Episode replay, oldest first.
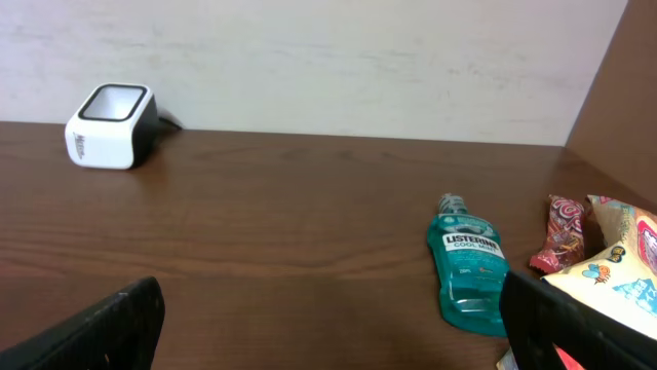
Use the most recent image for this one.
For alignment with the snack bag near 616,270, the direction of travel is right.
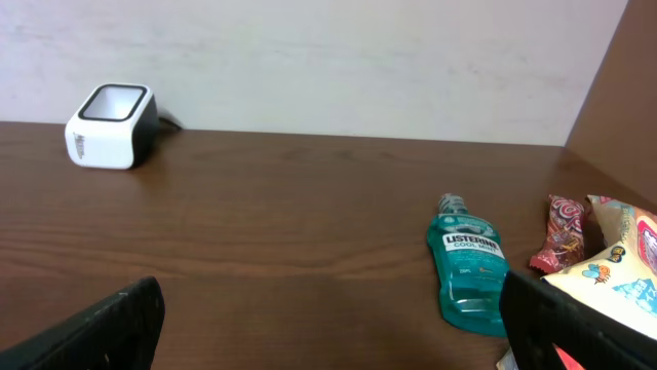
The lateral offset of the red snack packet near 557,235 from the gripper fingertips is 27.1 centimeters to the right.
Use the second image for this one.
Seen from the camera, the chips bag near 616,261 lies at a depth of 27.5 centimeters.
